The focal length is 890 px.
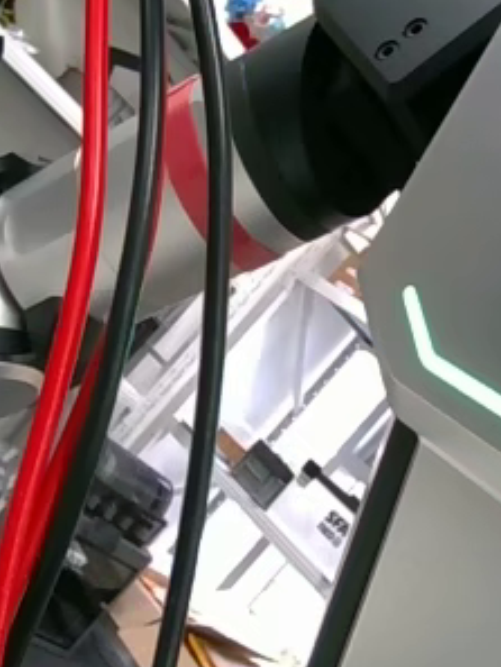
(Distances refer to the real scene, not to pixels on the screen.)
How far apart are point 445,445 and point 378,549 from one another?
40 millimetres

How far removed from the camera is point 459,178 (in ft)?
0.757

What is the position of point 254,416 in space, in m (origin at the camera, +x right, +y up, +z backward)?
(0.020, -0.344, -3.609)

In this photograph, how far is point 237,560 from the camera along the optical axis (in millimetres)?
3308

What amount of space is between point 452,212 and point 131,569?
123.20 inches

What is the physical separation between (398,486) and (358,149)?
0.639 feet

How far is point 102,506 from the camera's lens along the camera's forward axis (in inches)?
120.10

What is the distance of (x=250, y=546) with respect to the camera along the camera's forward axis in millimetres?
3286

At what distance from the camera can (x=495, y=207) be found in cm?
21.8

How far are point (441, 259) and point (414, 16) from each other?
134 mm

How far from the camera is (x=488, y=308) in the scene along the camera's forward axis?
21.0 cm

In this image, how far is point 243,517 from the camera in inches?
132.93

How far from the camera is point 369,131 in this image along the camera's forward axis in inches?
14.90

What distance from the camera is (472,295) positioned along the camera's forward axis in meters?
0.215

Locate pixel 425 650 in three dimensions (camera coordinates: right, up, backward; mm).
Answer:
(43, -79, -213)

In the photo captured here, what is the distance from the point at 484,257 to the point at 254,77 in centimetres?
21.8

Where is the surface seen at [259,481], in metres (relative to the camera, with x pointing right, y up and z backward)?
(0.032, -0.516, -3.033)

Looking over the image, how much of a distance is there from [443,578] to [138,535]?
303.4 cm
